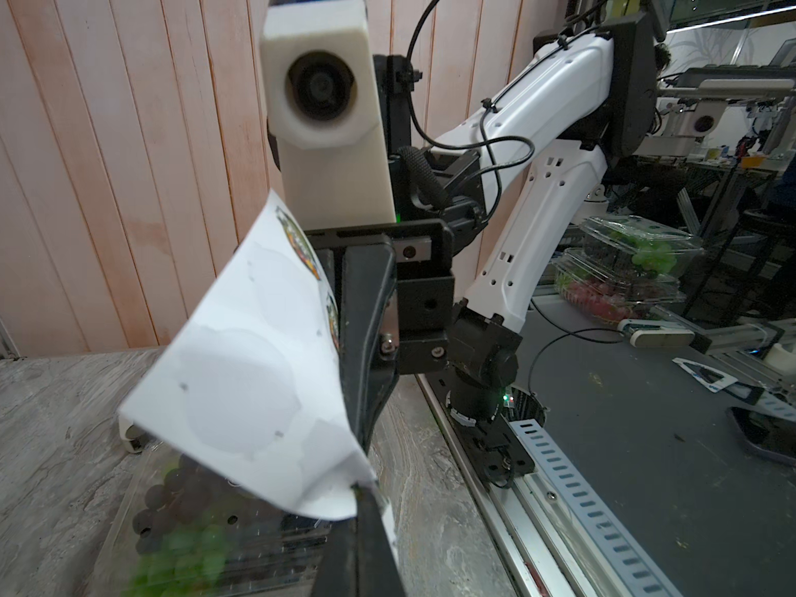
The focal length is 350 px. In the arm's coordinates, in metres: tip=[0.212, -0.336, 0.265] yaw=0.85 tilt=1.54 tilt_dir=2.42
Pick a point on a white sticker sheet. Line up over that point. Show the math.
White sticker sheet: pixel (247, 373)
Where the gripper would land: (357, 510)
Offset right in the image ≈ -0.017 m
Offset up in the image ≈ -0.011 m (as if seen from straight overhead; perspective puts the point's pixel above the landing spot)
Image right, in the arm's axes = (cos(yaw), sin(yaw)) = (cos(0.85), sin(0.85)) = (0.660, 0.751)
Image up, in the arm's axes = (-sin(yaw), cos(yaw)) = (-0.751, 0.660)
Move = offset right · image right + offset up · image up = -0.017 · (0.660, 0.751) + (-0.011) · (-0.751, 0.660) = (-0.003, -0.020) m
Goal = tip + move = (0.212, -0.336) + (-0.003, -0.020) = (0.209, -0.356) m
Length of the move = √((-0.003)² + (-0.020)²) = 0.02022 m
Lined up before moving (within 0.02 m)? 0.02022 ≥ 0.02, so no
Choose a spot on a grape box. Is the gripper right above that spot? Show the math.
Grape box: pixel (178, 539)
Where the gripper would land: (357, 510)
Offset right in the image ≈ -0.151 m
Offset up in the image ≈ 0.100 m (as if seen from straight overhead; perspective puts the point's pixel below the landing spot)
Image right, in the arm's axes = (cos(yaw), sin(yaw)) = (cos(0.85), sin(0.85)) = (0.660, 0.751)
Image up, in the arm's axes = (-sin(yaw), cos(yaw)) = (-0.751, 0.660)
Move = offset right · image right + offset up · image up = -0.151 · (0.660, 0.751) + 0.100 · (-0.751, 0.660) = (-0.175, -0.047) m
Goal = tip + move = (0.212, -0.336) + (-0.175, -0.047) = (0.037, -0.383) m
Length of the move = √((-0.175)² + (-0.047)²) = 0.181 m
Lined up (within 0.02 m)? 0.181 ≥ 0.02, so no
